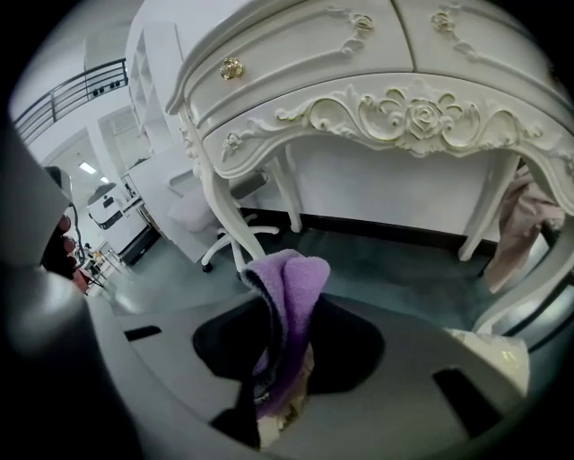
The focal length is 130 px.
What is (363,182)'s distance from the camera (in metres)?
0.540

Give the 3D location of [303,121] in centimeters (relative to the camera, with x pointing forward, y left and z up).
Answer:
(14.0, -1.5, 12.8)

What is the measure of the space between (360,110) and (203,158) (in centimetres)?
36.4

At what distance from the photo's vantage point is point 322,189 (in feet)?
2.190

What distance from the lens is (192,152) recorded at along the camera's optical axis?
0.292 metres

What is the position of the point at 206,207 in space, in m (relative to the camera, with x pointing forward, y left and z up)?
(0.445, 0.308, 0.069)

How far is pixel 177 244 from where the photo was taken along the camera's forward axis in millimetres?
748

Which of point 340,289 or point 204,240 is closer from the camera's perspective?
point 340,289

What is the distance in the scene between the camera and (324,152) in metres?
0.544

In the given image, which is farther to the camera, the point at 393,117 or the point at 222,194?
the point at 222,194

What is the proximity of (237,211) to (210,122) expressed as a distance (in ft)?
0.958

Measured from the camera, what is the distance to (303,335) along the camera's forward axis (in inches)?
3.48

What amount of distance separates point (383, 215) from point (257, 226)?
706mm

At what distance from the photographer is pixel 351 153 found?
1.612 feet

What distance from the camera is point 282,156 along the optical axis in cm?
59.5

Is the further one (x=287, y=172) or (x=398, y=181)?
(x=287, y=172)

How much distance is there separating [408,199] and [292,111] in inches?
23.85
